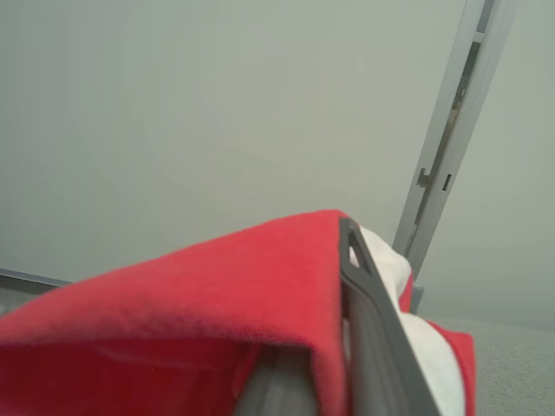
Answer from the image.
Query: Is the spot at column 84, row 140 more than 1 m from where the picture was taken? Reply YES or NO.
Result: NO
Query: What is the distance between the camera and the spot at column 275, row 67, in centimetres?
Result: 56.6 cm
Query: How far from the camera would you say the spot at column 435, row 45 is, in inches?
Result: 20.1 in
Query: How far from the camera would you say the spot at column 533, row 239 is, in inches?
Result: 23.7 in
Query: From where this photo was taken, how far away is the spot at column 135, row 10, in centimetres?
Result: 56.3 cm
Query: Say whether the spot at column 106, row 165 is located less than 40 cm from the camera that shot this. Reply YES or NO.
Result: NO
